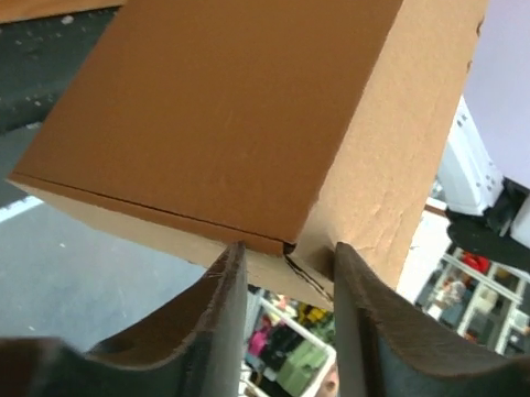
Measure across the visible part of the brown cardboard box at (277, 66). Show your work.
Actual span ≈ 17.2 cm
Edge pixels: (120, 11), (448, 127)
Span in the image = √((448 − 120)² + (127 − 11)²) = 348 px
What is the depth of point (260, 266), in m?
0.155
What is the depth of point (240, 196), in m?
0.149
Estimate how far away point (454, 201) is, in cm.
58.8
